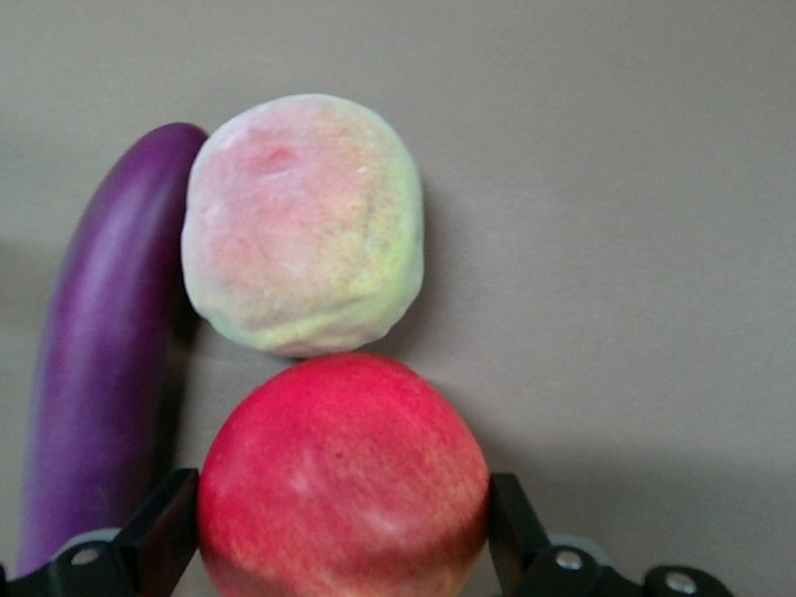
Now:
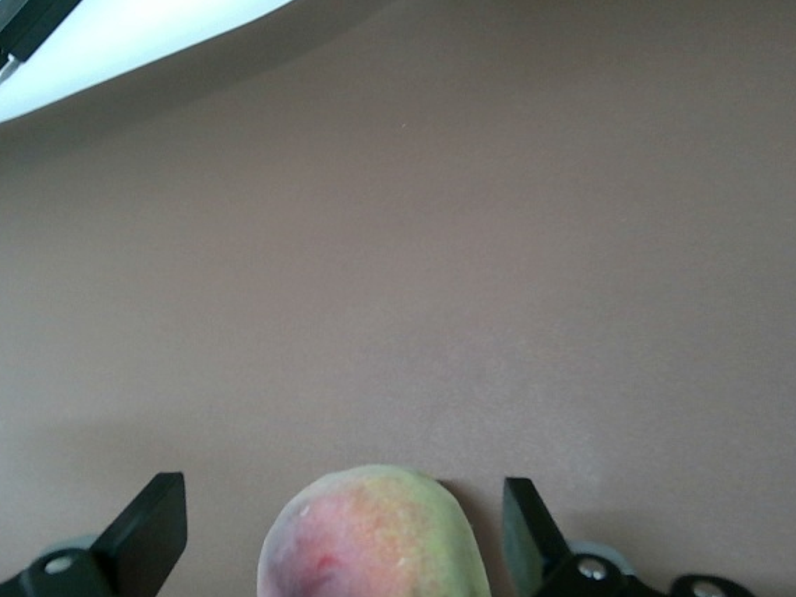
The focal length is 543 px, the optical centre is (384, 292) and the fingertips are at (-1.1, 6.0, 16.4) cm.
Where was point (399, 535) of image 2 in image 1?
[363, 148]
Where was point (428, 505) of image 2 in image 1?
[394, 140]
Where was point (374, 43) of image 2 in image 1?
out of view
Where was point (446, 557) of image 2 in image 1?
[404, 185]
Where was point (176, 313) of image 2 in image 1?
out of view
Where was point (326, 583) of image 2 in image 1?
[276, 174]
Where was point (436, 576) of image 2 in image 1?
[392, 196]
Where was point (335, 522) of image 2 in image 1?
[297, 121]
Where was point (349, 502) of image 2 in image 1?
[316, 108]
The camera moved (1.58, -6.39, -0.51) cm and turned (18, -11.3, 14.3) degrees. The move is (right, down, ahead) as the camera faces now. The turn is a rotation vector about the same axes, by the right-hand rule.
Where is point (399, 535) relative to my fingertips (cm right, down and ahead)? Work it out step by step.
Match in image 1: (363, 148)
Lens distortion: small
Corrected for the turn = (363, 148) rotated by (-18, 11.3, -14.3) degrees = (456, 316)
Shift in y = 316 - 535 = -219 px
Pixels from centre = 316 - 292 = 24 px
Depth = (focal length · move down - pixels from centre · move ahead) / shift = (543 · (-6.39) - 24 · (-0.51)) / (-219) = (-3469.77 - (-12.24)) / (-219) = -3457.53 / (-219) = 15.8 cm
Right of the camera = (x - centre x) · depth / focal length = (399 - 384) · 15.8 / 543 = 0.4 cm
Down from the camera = (y - centre y) · depth / focal length = (535 - 292) · 15.8 / 543 = 7.1 cm
Offset = (right, down, depth) - fingertips = (0.4, 7.1, 15.8) - (-1.1, 6.0, 16.4) = (1.5, 1.1, -0.6) cm
If I closed now, would that point be between the fingertips? maybe
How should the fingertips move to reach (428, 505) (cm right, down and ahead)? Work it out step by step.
Match in image 1: (394, 140)
Lens distortion: small
Corrected for the turn = (394, 140) rotated by (-18, 11.3, -14.3) degrees = (484, 301)
Shift in y = 301 - 505 = -204 px
Pixels from centre = 301 - 292 = 9 px
Depth = (focal length · move down - pixels from centre · move ahead) / shift = (543 · (-6.39) - 9 · (-0.51)) / (-204) = (-3469.77 - (-4.59)) / (-204) = -3465.18 / (-204) = 17.0 cm
Right of the camera = (x - centre x) · depth / focal length = (428 - 384) · 17.0 / 543 = 1.4 cm
Down from the camera = (y - centre y) · depth / focal length = (505 - 292) · 17.0 / 543 = 6.7 cm
Offset = (right, down, depth) - fingertips = (1.4, 6.7, 17.0) - (-1.1, 6.0, 16.4) = (2.5, 0.7, 0.6) cm
If I closed now, would that point be between the fingertips? maybe
